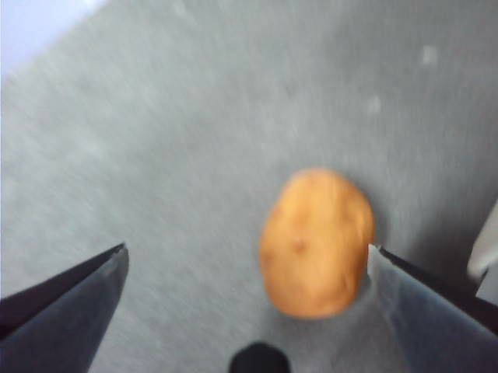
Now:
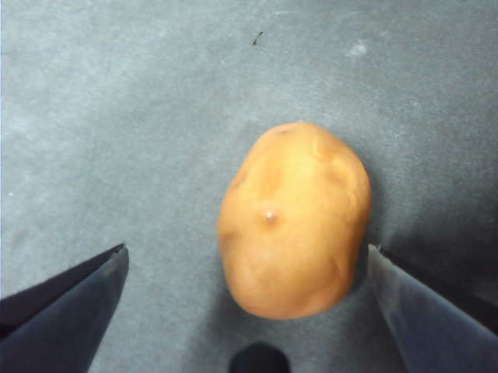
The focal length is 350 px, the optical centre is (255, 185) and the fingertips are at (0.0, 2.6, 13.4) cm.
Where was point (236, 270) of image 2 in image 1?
[273, 282]
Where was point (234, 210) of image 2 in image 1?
[273, 237]
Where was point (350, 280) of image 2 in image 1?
[355, 293]
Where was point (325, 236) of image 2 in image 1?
[338, 260]
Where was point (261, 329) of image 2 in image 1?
[285, 325]
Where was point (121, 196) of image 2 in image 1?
[177, 213]
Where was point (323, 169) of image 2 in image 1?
[339, 211]
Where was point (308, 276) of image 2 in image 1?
[325, 288]
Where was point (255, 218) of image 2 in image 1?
[289, 245]
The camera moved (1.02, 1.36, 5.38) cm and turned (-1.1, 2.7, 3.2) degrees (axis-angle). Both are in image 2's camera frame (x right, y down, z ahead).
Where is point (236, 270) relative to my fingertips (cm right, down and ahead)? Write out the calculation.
In image 1: (273, 282)
Lens distortion: small
Corrected for the turn = (273, 282) rotated by (1.1, -2.7, -3.2) degrees = (262, 274)
Disparity in x = 262 - 236 = 26 px
Pixels from centre = 262 - 255 = 7 px
Depth = (focal length * move right - pixels from centre * move ahead) / disparity = (350 * 1.02 - 7 * 5.38) / 26 = (357 - 37.66) / 26 = 319.34 / 26 = 12.3 cm
Right of the camera = (x - centre x) * depth / focal length = (236 - 255) * 12.3 / 350 = -0.7 cm
Down from the camera = (y - centre y) * depth / focal length = (270 - 185) * 12.3 / 350 = 3.0 cm
From the fingertips = (right, down, depth) - fingertips = (-0.7, 3.0, 12.3) - (0.0, 2.6, 13.4) = (-0.7, 0.4, -1.1) cm
Would closing now pinch that exact spot? yes
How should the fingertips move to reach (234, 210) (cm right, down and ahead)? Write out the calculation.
In image 1: (273, 237)
Lens distortion: small
Corrected for the turn = (273, 237) rotated by (1.1, -2.7, -3.2) degrees = (259, 229)
Disparity in x = 259 - 234 = 25 px
Pixels from centre = 259 - 255 = 4 px
Depth = (focal length * move right - pixels from centre * move ahead) / disparity = (350 * 1.02 - 4 * 5.38) / 25 = (357 - 21.52) / 25 = 335.48 / 25 = 13.4 cm
Right of the camera = (x - centre x) * depth / focal length = (234 - 255) * 13.4 / 350 = -0.8 cm
Down from the camera = (y - centre y) * depth / focal length = (210 - 185) * 13.4 / 350 = 1.0 cm
From the fingertips = (right, down, depth) - fingertips = (-0.8, 1.0, 13.4) - (0.0, 2.6, 13.4) = (-0.8, -1.6, 0.0) cm
Would closing now pinch that exact spot? maybe
